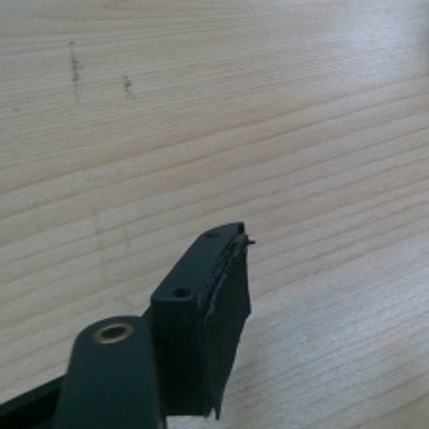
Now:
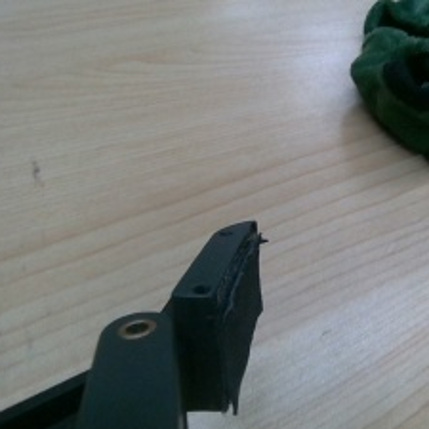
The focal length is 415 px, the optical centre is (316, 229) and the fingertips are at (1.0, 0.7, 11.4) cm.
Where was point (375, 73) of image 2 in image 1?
out of view
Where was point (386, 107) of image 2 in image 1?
out of view
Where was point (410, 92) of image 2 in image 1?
out of view
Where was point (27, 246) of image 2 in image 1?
[122, 153]
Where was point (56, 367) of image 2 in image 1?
[152, 265]
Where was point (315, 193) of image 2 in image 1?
[406, 119]
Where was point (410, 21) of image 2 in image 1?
out of view
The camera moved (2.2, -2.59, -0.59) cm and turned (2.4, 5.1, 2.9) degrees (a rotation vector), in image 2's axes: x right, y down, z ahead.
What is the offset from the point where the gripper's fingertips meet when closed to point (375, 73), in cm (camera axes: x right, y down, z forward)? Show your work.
In image 1: out of view, so can't triangulate
Depth ≈ 20.4 cm
Right of the camera = (x - centre x) * depth / focal length = (375 - 316) * 20.4 / 415 = 2.9 cm
Down from the camera = (y - centre y) * depth / focal length = (73 - 229) * 20.4 / 415 = -7.7 cm
Offset = (right, down, depth) - fingertips = (2.9, -7.7, 20.4) - (1.0, 0.7, 11.4) = (1.9, -8.4, 9.0) cm
Between the fingers? no
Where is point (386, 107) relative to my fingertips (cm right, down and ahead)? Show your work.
In image 1: out of view, so can't triangulate
Depth ≈ 20.1 cm
Right of the camera = (x - centre x) * depth / focal length = (386 - 316) * 20.1 / 415 = 3.4 cm
Down from the camera = (y - centre y) * depth / focal length = (107 - 229) * 20.1 / 415 = -5.9 cm
Offset = (right, down, depth) - fingertips = (3.4, -5.9, 20.1) - (1.0, 0.7, 11.4) = (2.4, -6.6, 8.7) cm
Between the fingers? no
